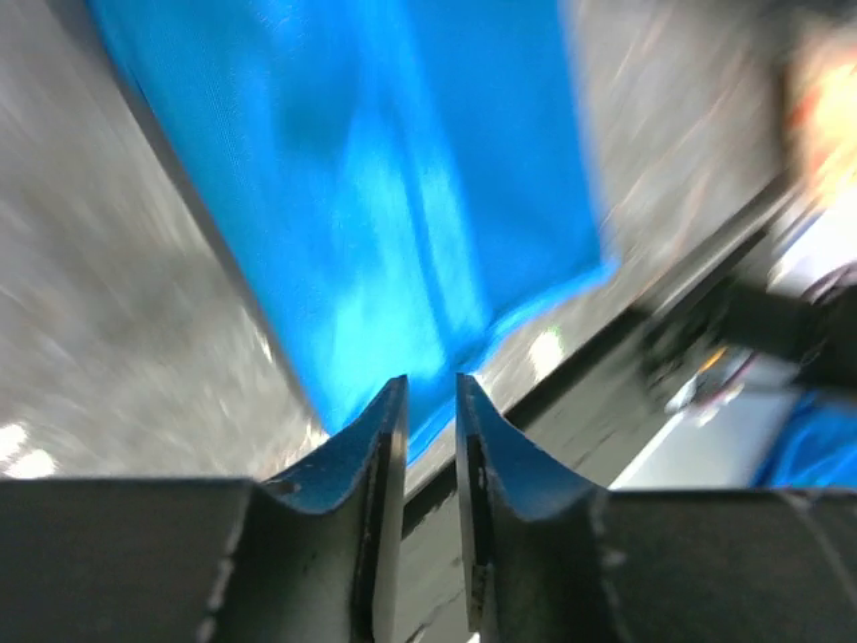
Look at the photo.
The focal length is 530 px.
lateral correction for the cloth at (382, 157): Left by 1.8 centimetres
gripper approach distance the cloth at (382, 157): 9.3 centimetres
